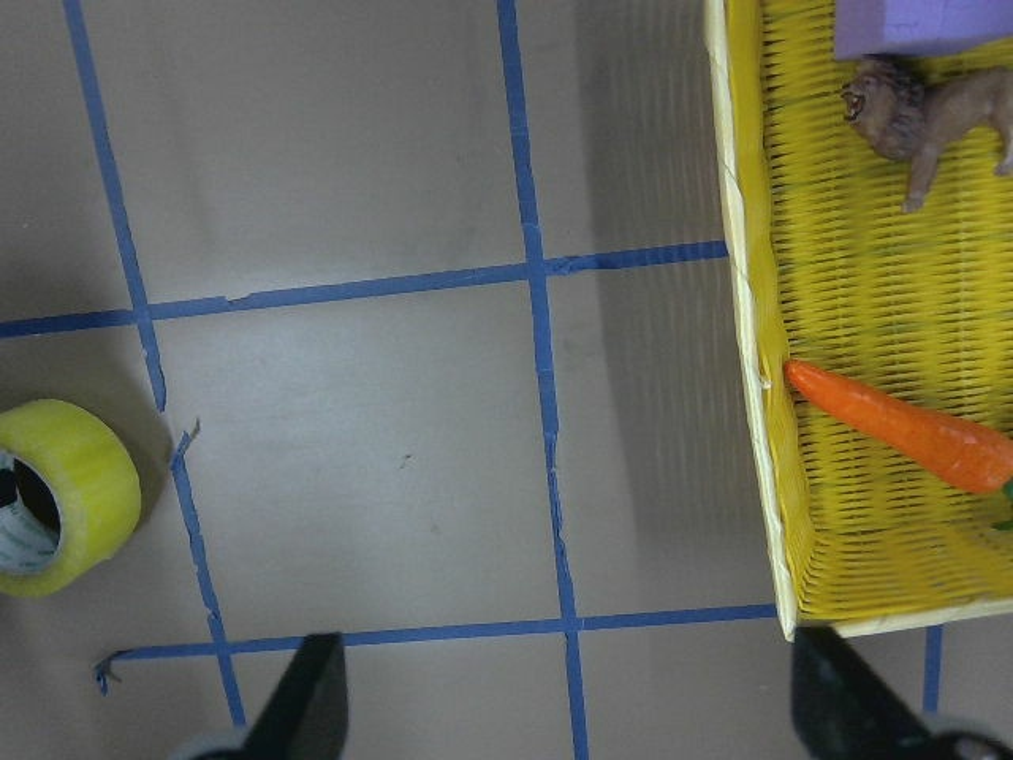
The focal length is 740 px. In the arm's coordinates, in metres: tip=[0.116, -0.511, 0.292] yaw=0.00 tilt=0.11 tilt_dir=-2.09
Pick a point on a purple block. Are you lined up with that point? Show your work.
Purple block: pixel (906, 27)
Going straight down, the gripper lands at: (558, 382)
Gap right in the picture ≈ 0.156 m
Gap up in the picture ≈ 0.176 m
Picture right, in the arm's axes = (cos(yaw), sin(yaw)) = (cos(0.00), sin(0.00)) = (1.000, 0.000)
Picture up, in the arm's axes = (-sin(yaw), cos(yaw)) = (0.000, 1.000)
Move = gap right * picture right + gap up * picture up = 0.156 * (1.000, 0.000) + 0.176 * (0.000, 1.000) = (0.156, 0.176) m
New position = tip + move = (0.116, -0.511) + (0.156, 0.176) = (0.272, -0.335) m
Distance to move = sqrt(0.156^2 + 0.176^2) = 0.235 m
Lined up (within 0.02 m)? 0.235 >= 0.02, so no
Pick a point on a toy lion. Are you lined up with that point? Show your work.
Toy lion: pixel (909, 119)
Going straight down, the gripper lands at: (558, 382)
Gap right in the picture ≈ 0.174 m
Gap up in the picture ≈ 0.141 m
Picture right, in the arm's axes = (cos(yaw), sin(yaw)) = (cos(0.00), sin(0.00)) = (1.000, 0.000)
Picture up, in the arm's axes = (-sin(yaw), cos(yaw)) = (0.000, 1.000)
Move = gap right * picture right + gap up * picture up = 0.174 * (1.000, 0.000) + 0.141 * (0.000, 1.000) = (0.174, 0.141) m
New position = tip + move = (0.116, -0.511) + (0.174, 0.141) = (0.290, -0.370) m
Distance to move = sqrt(0.174^2 + 0.141^2) = 0.224 m
Lined up (within 0.02 m)? 0.224 >= 0.02, so no
